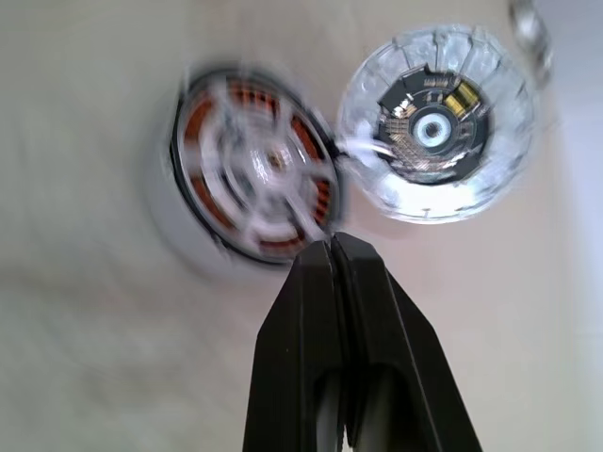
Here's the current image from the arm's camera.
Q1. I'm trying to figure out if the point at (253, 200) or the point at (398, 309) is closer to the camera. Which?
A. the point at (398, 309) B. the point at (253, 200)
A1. A.

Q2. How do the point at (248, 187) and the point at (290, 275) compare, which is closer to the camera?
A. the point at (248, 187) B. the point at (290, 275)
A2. B.

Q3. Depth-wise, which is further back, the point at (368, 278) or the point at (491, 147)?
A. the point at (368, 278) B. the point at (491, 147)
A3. B.

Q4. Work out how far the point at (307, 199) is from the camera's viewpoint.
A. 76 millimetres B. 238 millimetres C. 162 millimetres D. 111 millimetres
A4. C.

